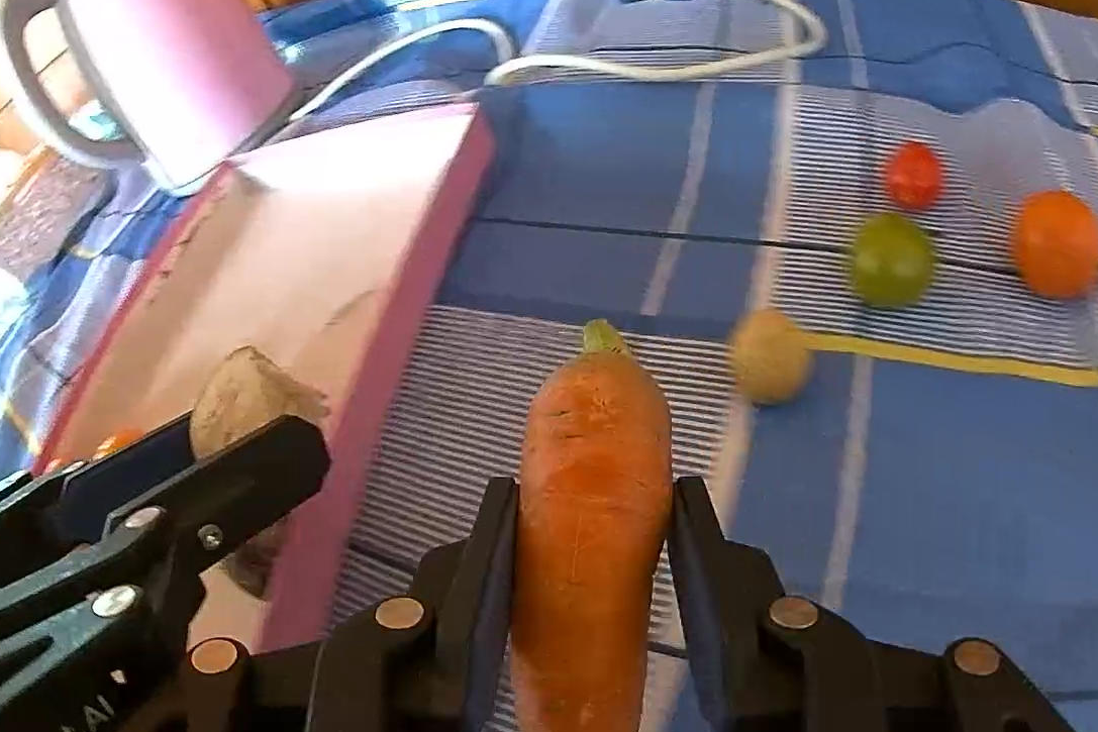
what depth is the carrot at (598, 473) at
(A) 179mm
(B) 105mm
B
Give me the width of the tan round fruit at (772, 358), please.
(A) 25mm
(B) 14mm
A
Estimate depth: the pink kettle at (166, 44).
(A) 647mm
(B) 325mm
B
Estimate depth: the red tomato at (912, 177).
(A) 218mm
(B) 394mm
A
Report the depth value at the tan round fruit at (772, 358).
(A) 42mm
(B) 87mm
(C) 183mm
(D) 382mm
C
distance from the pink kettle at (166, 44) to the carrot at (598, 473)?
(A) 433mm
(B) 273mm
A
